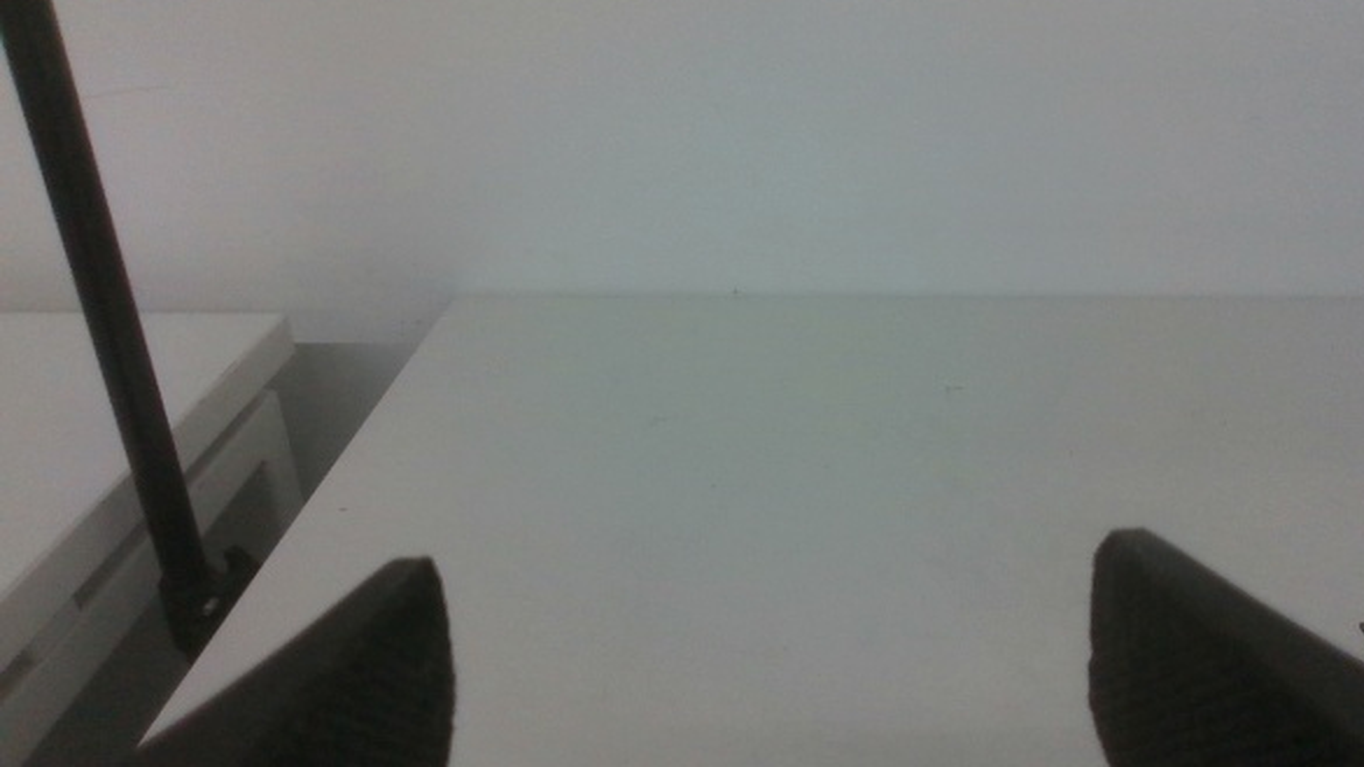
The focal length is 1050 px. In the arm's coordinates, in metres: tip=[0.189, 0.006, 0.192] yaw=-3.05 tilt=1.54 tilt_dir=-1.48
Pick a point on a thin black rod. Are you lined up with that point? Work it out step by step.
Thin black rod: pixel (106, 301)
Where the gripper would land if it went straight down: below the image
Error right in the image ≈ -0.254 m
Error up in the image ≈ 0.297 m
Image right, in the arm's axes = (cos(yaw), sin(yaw)) = (cos(-3.05), sin(-3.05)) = (-0.996, -0.091)
Image up, in the arm's axes = (-sin(yaw), cos(yaw)) = (0.091, -0.996)
Move = error right × image right + error up × image up = -0.254 × (-0.996, -0.091) + 0.297 × (0.091, -0.996) = (0.280, -0.273) m
New position = tip + move = (0.189, 0.006) + (0.280, -0.273) = (0.469, -0.267) m
Length of the move = √(0.280² + (-0.273)²) = 0.391 m
Lined up (within 0.02 m)? 0.391 ≥ 0.02, so no
